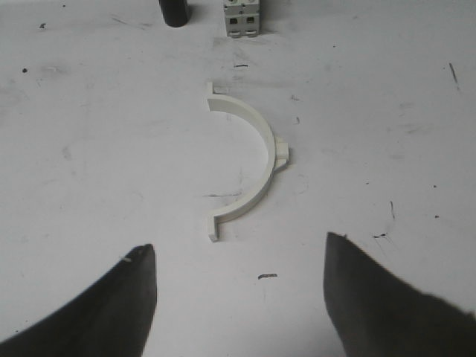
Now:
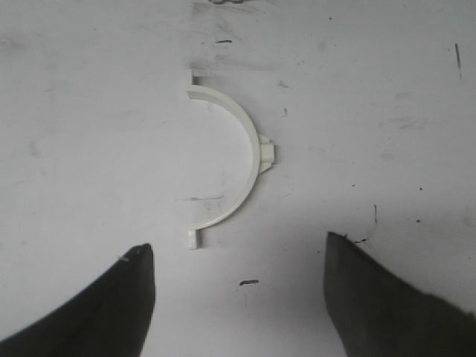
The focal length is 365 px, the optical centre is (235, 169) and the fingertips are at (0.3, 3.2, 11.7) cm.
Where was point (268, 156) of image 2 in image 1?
[283, 152]
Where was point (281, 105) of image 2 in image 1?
[294, 114]
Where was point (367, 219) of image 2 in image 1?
[384, 214]
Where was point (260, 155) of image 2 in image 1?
[276, 153]
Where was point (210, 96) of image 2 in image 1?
[228, 103]
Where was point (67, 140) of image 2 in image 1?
[97, 146]
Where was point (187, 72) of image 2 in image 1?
[208, 84]
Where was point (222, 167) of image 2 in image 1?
[239, 167]
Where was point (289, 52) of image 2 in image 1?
[299, 73]
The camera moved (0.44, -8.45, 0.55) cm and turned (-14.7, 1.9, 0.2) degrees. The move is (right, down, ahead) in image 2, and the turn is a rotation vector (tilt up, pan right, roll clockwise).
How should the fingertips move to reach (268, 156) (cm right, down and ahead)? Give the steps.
In image 1: (283, 152)
Lens distortion: small
Corrected for the turn = (283, 152) rotated by (14.7, -1.9, -0.2) degrees = (272, 55)
Disparity in y = 55 − 156 = -101 px
Pixels from centre = 55 − 169 = -114 px
Depth = (focal length × move down − pixels from centre × move ahead) / disparity = (365 × (-8.45) − (-114) × 0.55) / (-101) = (-3084.25 − (-62.7)) / (-101) = -3021.55 / (-101) = 29.9 cm
Right of the camera = (x − centre x) × depth / focal length = (268 − 235) × 29.9 / 365 = 2.7 cm
Down from the camera = (y − centre y) × depth / focal length = (156 − 169) × 29.9 / 365 = -1.1 cm
Offset = (right, down, depth) − fingertips = (2.7, -1.1, 29.9) − (0.3, 3.2, 11.7) = (2.4, -4.3, 18.2) cm
Is that point where the fingertips would close? no
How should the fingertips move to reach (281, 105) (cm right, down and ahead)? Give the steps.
In image 1: (294, 114)
Lens distortion: small
Corrected for the turn = (294, 114) rotated by (14.7, -1.9, -0.2) degrees = (285, 12)
Disparity in y = 12 − 105 = -93 px
Pixels from centre = 12 − 169 = -157 px
Depth = (focal length × move down − pixels from centre × move ahead) / disparity = (365 × (-8.45) − (-157) × 0.55) / (-93) = (-3084.25 − (-86.35)) / (-93) = -2997.9 / (-93) = 32.2 cm
Right of the camera = (x − centre x) × depth / focal length = (281 − 235) × 32.2 / 365 = 4.1 cm
Down from the camera = (y − centre y) × depth / focal length = (105 − 169) × 32.2 / 365 = -5.6 cm
Offset = (right, down, depth) − fingertips = (4.1, -5.6, 32.2) − (0.3, 3.2, 11.7) = (3.8, -8.8, 20.5) cm
Is that point where the fingertips would close? no
